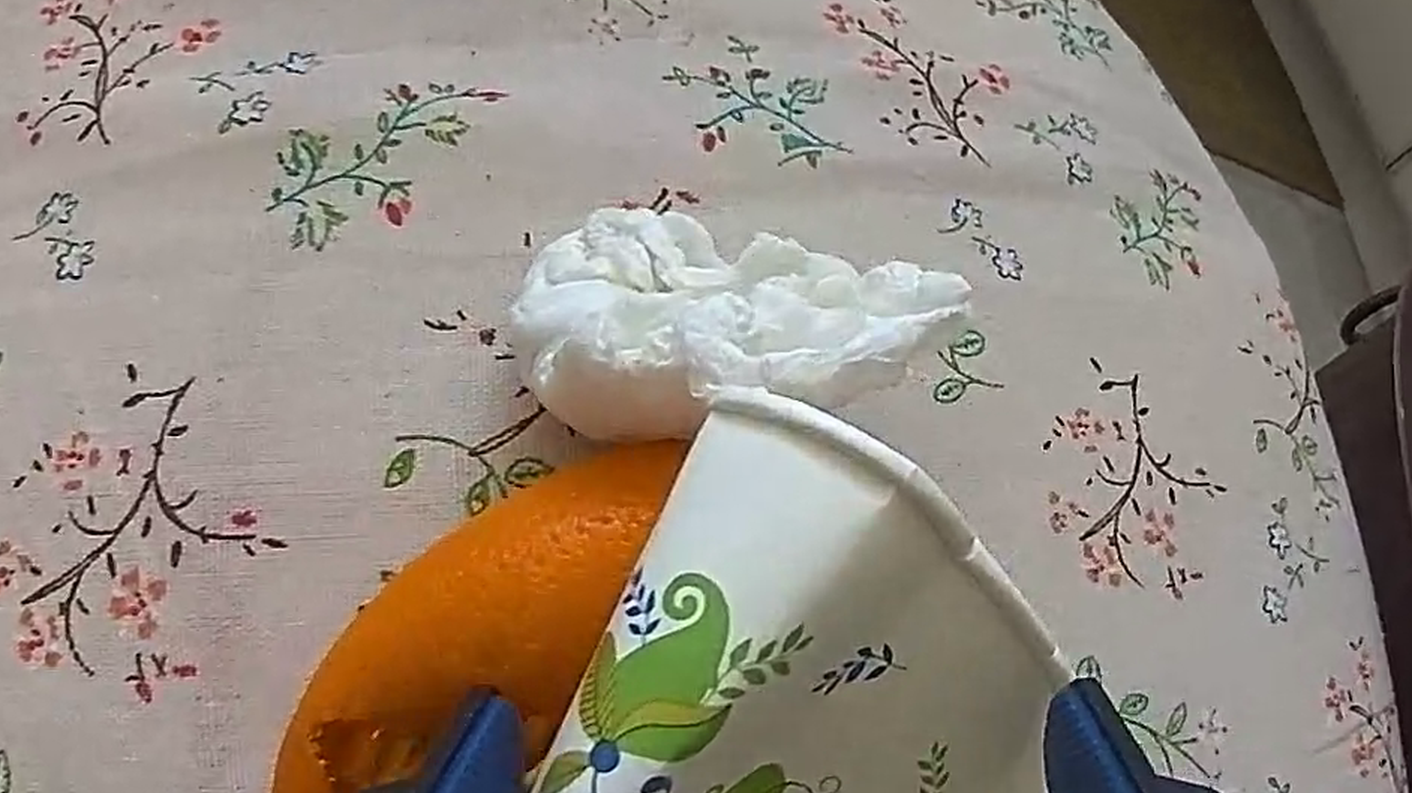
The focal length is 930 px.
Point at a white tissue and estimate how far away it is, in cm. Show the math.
Pixel: (631, 318)
Opposite edges: (508, 319), (948, 342)
Size in the image = √((948 - 508)² + (342 - 319)²) = 441 px
Physical size ≈ 6.9 cm
Depth = focal length · physical size / size in the image = 930 · 6.9 / 441 = 14.6 cm
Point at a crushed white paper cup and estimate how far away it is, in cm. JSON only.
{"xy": [798, 751], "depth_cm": 11.1}
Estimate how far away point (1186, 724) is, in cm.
18.0
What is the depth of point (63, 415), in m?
0.126
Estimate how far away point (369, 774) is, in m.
0.112
